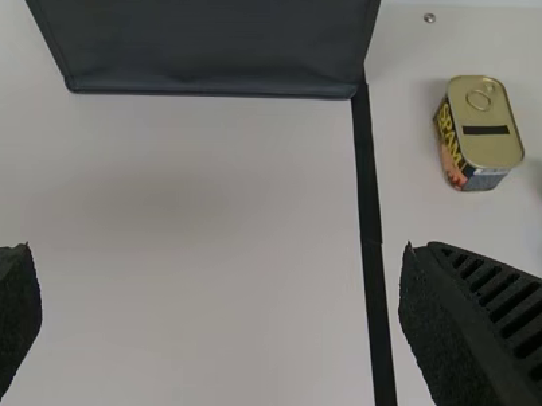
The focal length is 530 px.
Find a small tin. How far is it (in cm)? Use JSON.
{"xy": [476, 128], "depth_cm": 47.1}
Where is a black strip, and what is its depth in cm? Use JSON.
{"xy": [374, 260], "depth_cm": 46.7}
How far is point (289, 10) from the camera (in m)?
0.447
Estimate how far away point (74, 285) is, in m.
0.454
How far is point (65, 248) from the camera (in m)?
0.468
